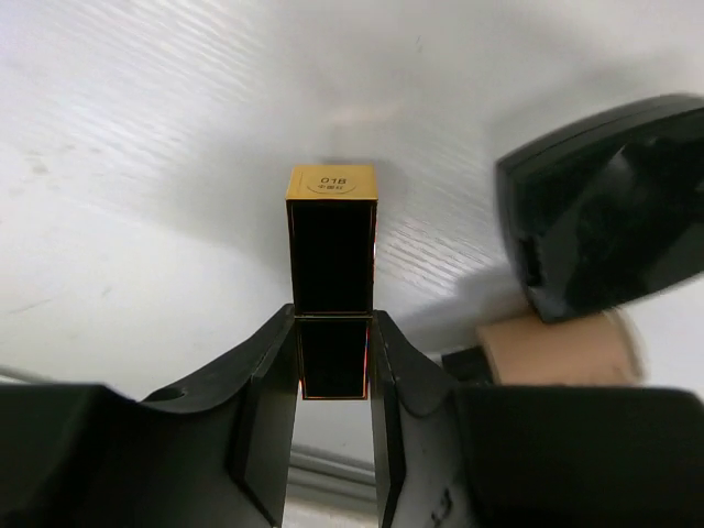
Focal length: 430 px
- the spot at [354, 190]/the spot at [507, 217] closer to camera: the spot at [354, 190]
- the spot at [108, 138] depth from viewpoint: 137 millimetres
- range to the spot at [558, 294]: 154 millimetres
- the spot at [249, 190] depth (from camera): 148 millimetres
- spatial distance the spot at [249, 190] to the spot at [249, 42]: 46 millimetres
